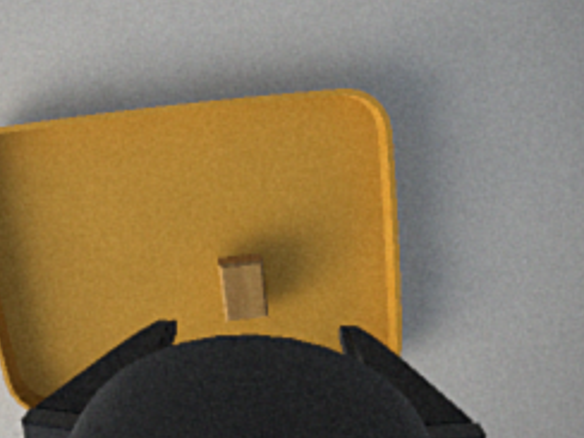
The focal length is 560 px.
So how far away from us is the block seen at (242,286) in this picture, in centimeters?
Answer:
About 22.6 centimeters
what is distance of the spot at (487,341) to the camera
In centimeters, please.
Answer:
About 26.5 centimeters
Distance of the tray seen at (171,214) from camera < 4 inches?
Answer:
No
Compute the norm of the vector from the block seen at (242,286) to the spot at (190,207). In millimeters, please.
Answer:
About 39 millimeters
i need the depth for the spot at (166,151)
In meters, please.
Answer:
About 0.224 meters
